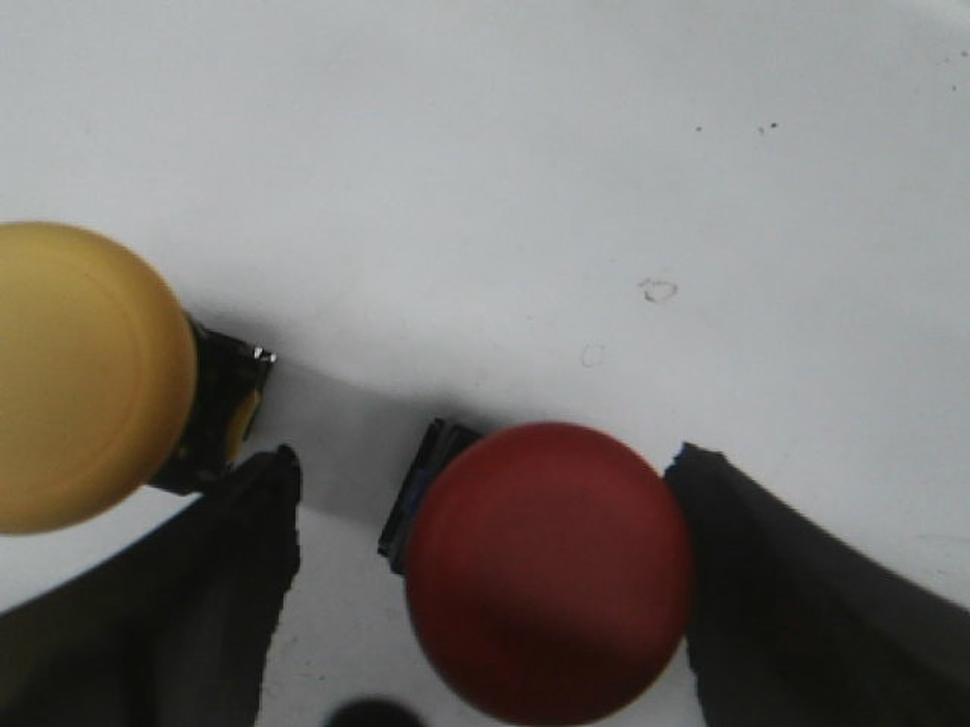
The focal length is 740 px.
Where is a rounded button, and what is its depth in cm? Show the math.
Pixel: (550, 564)
Edge pixels: (406, 574), (691, 574)
Size in the image = 691 - 406 = 285 px
Actual size ≈ 3.8 cm
Distance from the camera = focal length * actual size / size in the image = 740 * 3.8 / 285 = 9.9 cm
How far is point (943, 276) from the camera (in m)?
0.196
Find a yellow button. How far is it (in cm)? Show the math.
Pixel: (96, 336)
Edge pixels: (98, 235), (98, 512)
Size in the image = 512 - 235 = 277 px
Actual size ≈ 3.4 cm
Distance from the camera = focal length * actual size / size in the image = 740 * 3.4 / 277 = 9.1 cm
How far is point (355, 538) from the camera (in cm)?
16.5
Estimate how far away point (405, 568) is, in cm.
9.9
